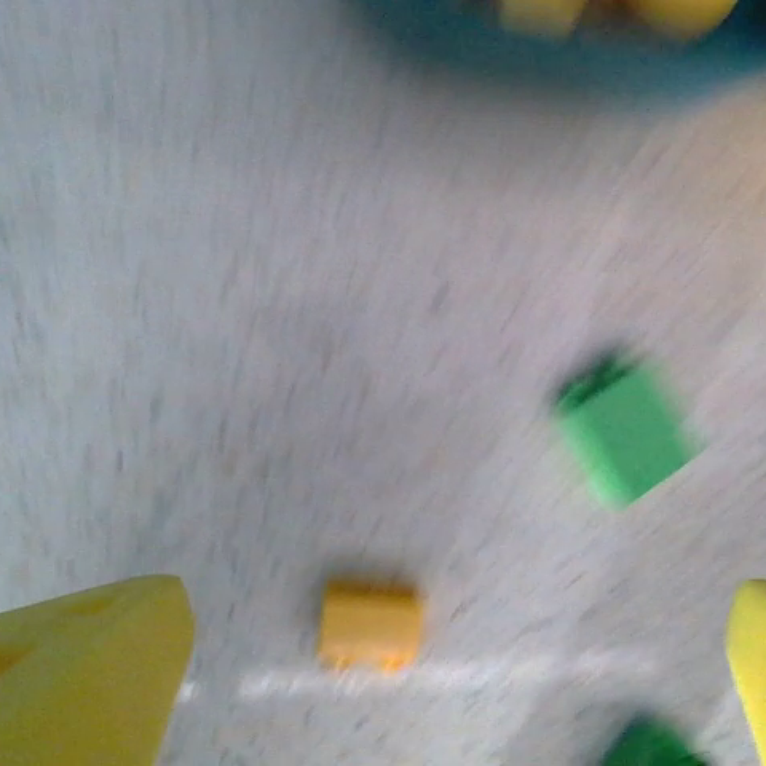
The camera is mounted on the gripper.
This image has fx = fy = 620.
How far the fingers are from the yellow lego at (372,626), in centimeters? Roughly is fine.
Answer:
Close to 11 centimeters.
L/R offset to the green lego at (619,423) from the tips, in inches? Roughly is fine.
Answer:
Close to 2 inches to the right.
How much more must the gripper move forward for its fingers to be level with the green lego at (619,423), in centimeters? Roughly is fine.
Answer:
That'd be 11 centimeters.
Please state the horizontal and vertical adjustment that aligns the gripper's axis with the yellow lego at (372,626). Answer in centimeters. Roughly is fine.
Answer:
Go 3 centimeters to the left and 8 centimeters down.
